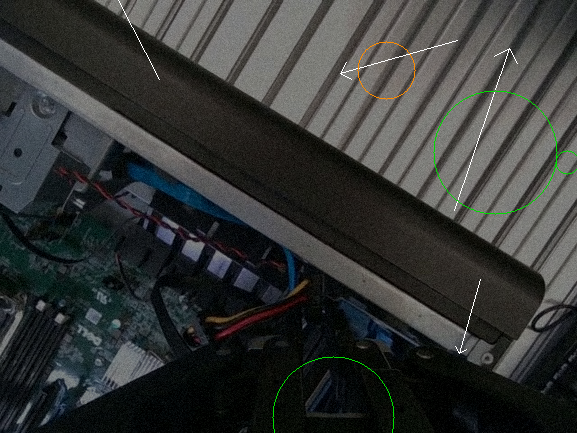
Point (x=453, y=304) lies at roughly 150 millimetres from the camera.
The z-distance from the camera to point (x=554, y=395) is 287 millimetres.
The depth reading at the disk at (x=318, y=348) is 174 millimetres.
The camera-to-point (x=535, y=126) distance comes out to 311 millimetres.
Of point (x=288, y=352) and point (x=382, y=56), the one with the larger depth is point (x=382, y=56).
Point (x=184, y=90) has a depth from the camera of 155 millimetres.
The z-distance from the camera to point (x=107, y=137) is 165 millimetres.
